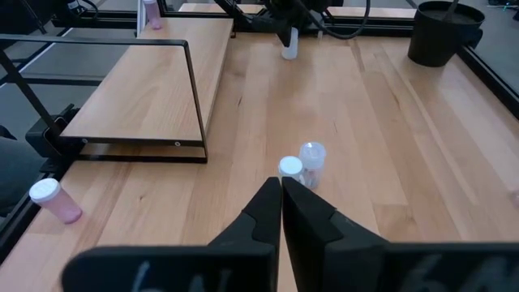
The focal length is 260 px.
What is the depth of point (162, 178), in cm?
36.4
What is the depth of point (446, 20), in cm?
50.5
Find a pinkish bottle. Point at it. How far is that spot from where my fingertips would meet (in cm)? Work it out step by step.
Where the fingertips would meet: at (285, 190), depth ≈ 10.9 cm
Pinkish bottle: at (53, 199), depth ≈ 28.3 cm
Ahead = object depth − fingertip depth = 28.3 − 10.9 = 17.4 cm
Right of the fingertips ≈ -23.6 cm
Down from the fingertips ≈ 4.1 cm
Straight-line distance = √(ahead² + right² + down²) = √(17.4² + (-23.6)² + 4.1²) = 29.6 cm
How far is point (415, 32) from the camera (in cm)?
55.2
